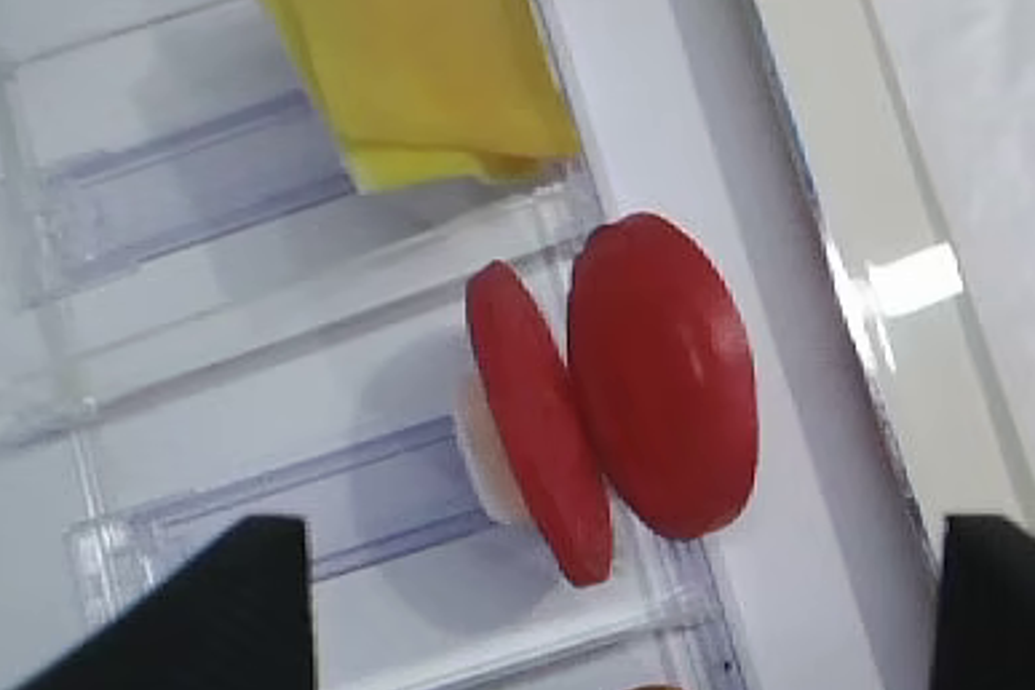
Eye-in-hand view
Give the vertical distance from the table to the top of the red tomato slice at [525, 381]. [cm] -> 7.7 centimetres
